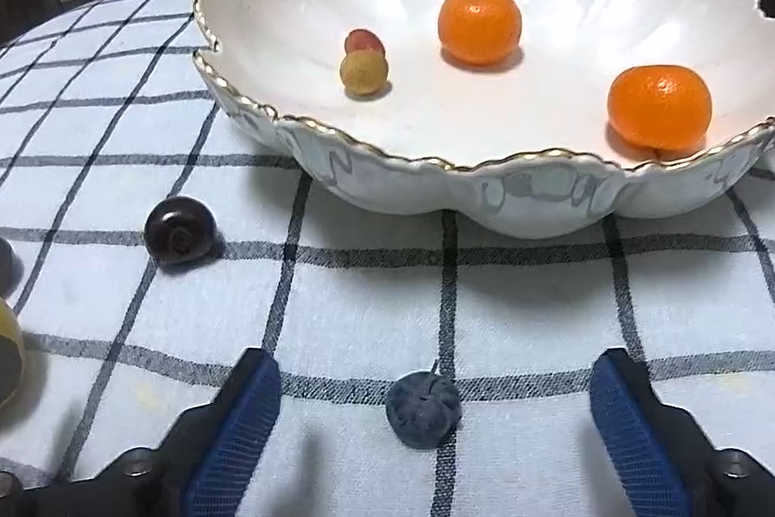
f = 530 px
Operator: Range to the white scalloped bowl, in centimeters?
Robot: 12.8 centimetres.
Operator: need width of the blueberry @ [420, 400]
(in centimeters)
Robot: 2.1 centimetres.
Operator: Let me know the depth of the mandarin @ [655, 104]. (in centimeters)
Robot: 20.0 centimetres.
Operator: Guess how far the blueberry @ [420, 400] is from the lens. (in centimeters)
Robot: 14.3 centimetres.
